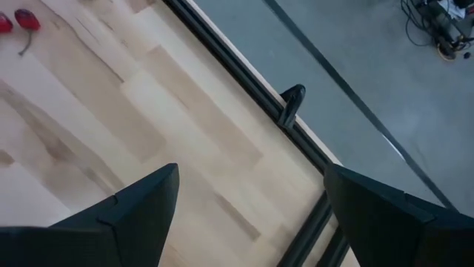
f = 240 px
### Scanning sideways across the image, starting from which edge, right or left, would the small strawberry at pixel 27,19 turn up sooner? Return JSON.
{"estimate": "left"}

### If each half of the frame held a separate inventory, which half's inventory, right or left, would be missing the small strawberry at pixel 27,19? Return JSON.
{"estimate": "right"}

